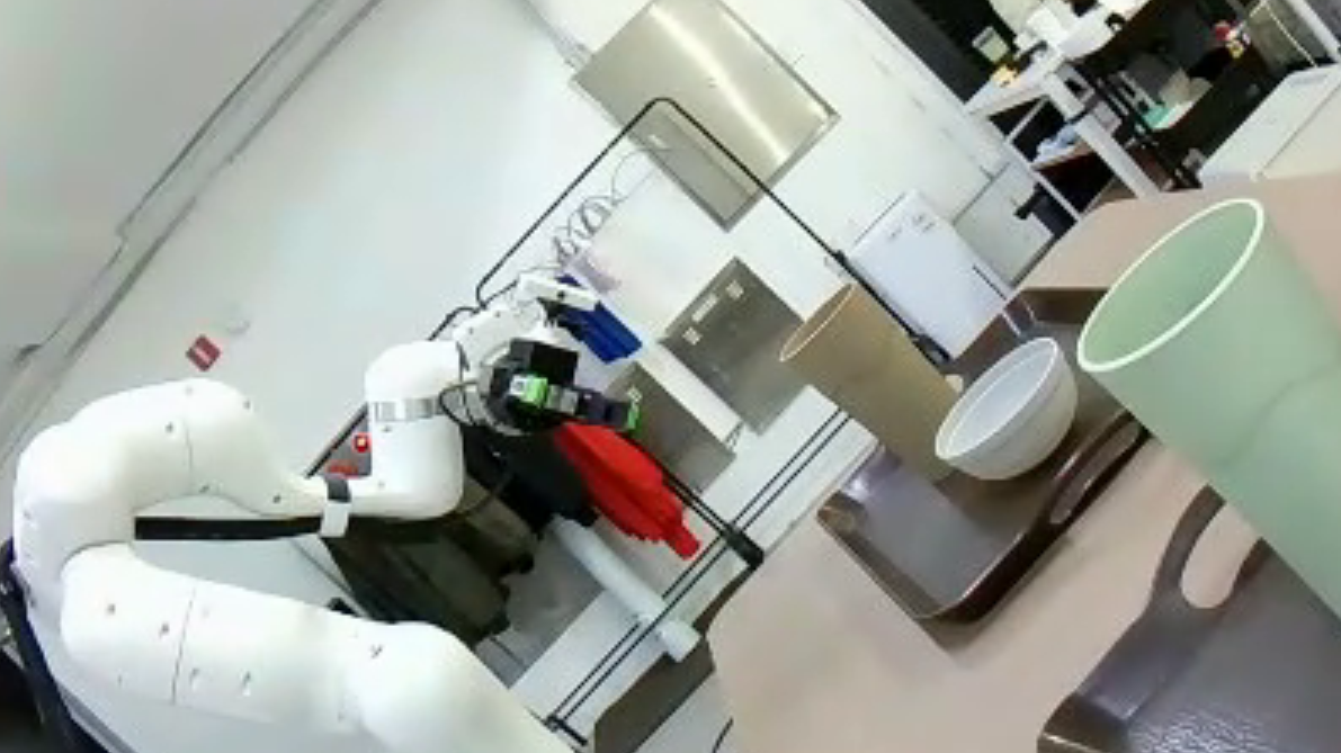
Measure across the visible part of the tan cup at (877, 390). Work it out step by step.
Physical size ≈ 7.0 cm
Endpoints: (855, 417), (914, 347)
Size in pixels = √((914 − 855)² + (417 − 347)²) = 92 px
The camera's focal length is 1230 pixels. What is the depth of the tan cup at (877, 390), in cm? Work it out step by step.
Distance from the camera = focal length × physical size ÷ size in pixels = 1230 × 7.0 ÷ 92 = 93.6 cm
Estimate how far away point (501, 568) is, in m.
4.34
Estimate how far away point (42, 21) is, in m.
2.56
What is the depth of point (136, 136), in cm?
355.1
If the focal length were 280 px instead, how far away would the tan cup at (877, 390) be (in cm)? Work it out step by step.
Distance from the camera = focal length × physical size ÷ size in pixels = 280 × 7.0 ÷ 92 = 21.3 cm
